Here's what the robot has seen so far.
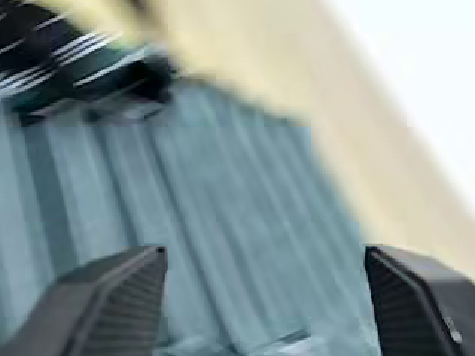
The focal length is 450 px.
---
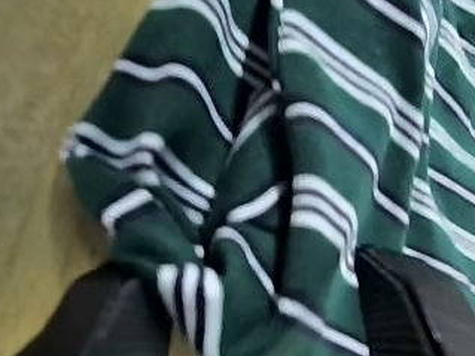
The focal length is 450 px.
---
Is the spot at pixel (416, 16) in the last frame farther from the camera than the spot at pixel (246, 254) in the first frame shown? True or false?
False
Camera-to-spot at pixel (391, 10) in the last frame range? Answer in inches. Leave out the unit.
5.1
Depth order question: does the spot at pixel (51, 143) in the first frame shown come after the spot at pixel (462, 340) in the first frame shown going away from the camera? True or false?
True
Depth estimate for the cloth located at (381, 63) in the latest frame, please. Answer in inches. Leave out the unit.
5.0
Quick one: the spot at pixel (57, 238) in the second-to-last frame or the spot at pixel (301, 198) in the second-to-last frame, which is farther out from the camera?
spot at pixel (301, 198) in the second-to-last frame
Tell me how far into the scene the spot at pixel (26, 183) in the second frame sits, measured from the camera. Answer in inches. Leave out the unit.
3.7
